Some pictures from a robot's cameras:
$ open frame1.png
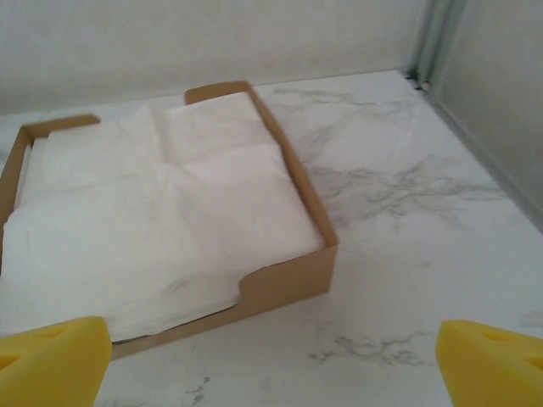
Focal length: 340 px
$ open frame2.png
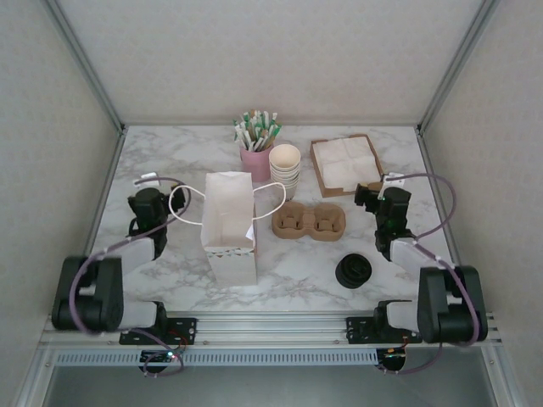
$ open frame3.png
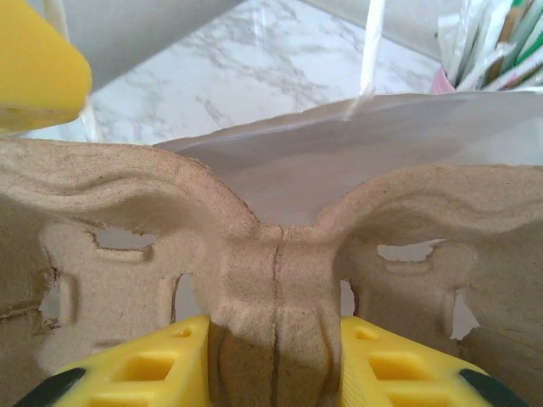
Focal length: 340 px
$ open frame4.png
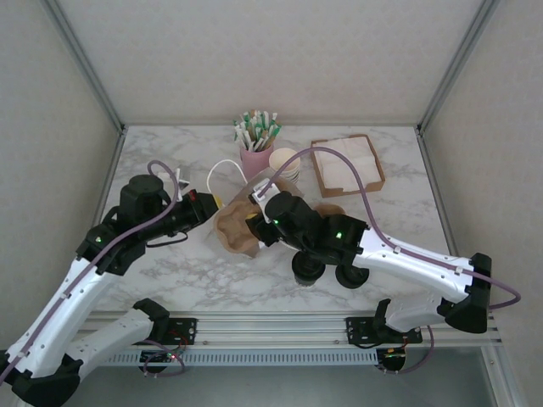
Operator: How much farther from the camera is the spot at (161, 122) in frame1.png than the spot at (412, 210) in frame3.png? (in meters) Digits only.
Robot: 0.210
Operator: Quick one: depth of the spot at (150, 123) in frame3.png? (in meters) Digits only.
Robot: 0.515
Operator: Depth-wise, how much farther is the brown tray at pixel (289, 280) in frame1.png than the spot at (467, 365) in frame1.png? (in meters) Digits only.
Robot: 0.124
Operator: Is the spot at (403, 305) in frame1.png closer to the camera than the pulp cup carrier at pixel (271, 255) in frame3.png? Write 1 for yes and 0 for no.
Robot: 0
